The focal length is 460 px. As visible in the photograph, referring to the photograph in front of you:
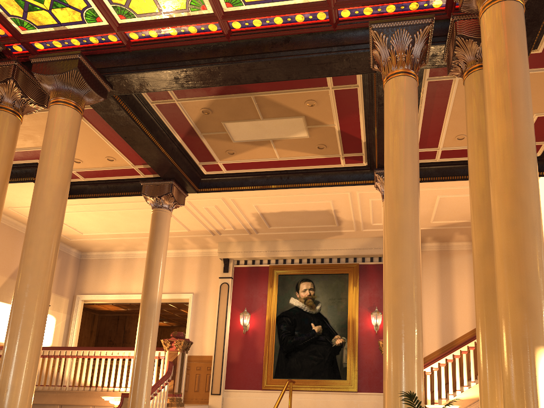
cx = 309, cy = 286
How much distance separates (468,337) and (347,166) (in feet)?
20.3

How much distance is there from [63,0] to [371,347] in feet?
31.6

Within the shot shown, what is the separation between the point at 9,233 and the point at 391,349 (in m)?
11.4

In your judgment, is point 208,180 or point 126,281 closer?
point 208,180

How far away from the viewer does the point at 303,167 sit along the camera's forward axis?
8494 millimetres

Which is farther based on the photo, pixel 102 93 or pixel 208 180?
pixel 208 180

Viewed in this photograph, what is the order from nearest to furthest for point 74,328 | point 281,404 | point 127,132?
1. point 127,132
2. point 281,404
3. point 74,328

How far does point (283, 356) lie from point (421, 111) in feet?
24.9

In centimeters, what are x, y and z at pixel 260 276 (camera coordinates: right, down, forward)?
(-138, -28, 1314)

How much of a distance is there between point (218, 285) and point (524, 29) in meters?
10.8

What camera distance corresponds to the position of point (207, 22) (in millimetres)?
5164

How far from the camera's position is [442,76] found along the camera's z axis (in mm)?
6044

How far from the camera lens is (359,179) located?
8488mm

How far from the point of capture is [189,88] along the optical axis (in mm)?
5941

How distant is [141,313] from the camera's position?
8.08 meters

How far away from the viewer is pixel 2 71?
5475 mm

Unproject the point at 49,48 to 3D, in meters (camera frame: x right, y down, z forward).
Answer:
(-3.24, -2.93, 5.70)

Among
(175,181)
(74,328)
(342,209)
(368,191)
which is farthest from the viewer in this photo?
(74,328)

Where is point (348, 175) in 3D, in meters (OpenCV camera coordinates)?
(0.71, -2.04, 8.53)

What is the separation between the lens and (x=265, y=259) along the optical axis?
13.2 meters

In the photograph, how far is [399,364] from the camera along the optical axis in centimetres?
409

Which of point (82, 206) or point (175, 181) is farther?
point (82, 206)

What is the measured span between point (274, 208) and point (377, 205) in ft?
7.79
